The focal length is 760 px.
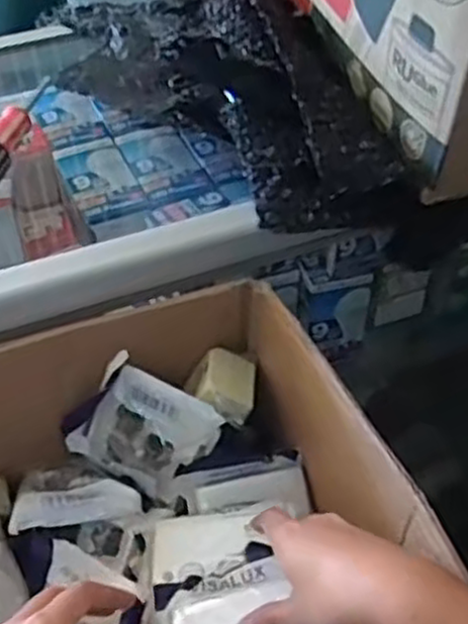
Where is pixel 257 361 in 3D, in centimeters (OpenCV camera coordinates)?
(1.8, 4.0, 60.0)

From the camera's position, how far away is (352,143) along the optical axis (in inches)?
21.83

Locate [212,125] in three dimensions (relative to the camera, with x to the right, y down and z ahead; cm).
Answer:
(-1.8, -15.6, 65.3)

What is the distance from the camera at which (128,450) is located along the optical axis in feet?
1.862

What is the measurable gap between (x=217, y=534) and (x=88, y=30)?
54.0 cm

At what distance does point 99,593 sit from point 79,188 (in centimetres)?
43.0

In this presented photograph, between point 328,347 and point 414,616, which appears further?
point 328,347

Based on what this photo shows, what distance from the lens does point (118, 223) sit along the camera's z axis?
0.685 metres

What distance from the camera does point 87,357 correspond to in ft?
1.906

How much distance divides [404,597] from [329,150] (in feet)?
1.058

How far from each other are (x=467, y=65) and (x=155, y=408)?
304 millimetres

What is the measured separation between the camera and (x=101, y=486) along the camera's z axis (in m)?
0.557

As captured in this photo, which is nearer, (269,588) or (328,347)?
(269,588)

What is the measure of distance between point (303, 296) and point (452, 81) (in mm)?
283

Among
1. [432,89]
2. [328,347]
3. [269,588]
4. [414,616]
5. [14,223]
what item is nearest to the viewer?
[414,616]

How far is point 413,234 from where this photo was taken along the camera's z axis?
0.618m

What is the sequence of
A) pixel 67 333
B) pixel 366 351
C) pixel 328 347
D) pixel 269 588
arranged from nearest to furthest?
pixel 269 588, pixel 67 333, pixel 328 347, pixel 366 351

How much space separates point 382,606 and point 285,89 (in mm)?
383

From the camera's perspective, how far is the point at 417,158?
557mm

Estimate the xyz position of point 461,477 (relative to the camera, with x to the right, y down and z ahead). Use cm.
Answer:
(36.0, 26.2, 120.2)

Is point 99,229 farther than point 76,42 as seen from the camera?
No

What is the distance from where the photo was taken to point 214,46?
58.0 centimetres

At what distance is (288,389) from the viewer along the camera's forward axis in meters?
0.569
